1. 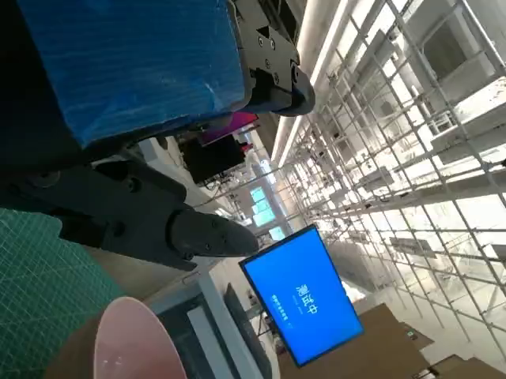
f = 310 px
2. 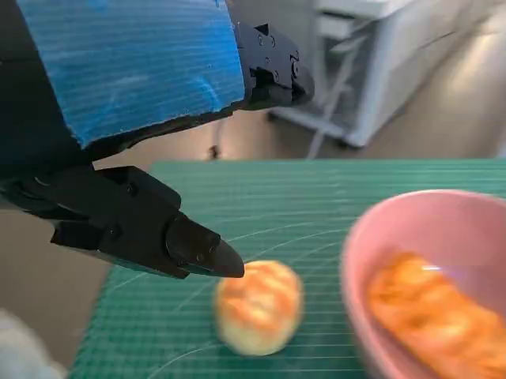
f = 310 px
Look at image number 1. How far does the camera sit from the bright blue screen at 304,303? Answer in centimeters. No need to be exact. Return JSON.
{"result_cm": 127}
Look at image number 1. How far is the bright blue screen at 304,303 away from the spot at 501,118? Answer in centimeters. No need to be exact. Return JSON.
{"result_cm": 228}
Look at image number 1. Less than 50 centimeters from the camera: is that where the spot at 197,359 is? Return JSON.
{"result": false}
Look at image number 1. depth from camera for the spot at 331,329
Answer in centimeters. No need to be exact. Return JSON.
{"result_cm": 128}
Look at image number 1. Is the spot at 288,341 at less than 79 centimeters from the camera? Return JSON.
{"result": false}
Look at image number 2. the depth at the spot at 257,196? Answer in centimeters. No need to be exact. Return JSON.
{"result_cm": 40}
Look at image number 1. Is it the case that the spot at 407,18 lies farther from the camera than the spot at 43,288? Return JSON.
{"result": true}
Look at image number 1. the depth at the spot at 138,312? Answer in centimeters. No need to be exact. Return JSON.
{"result_cm": 36}
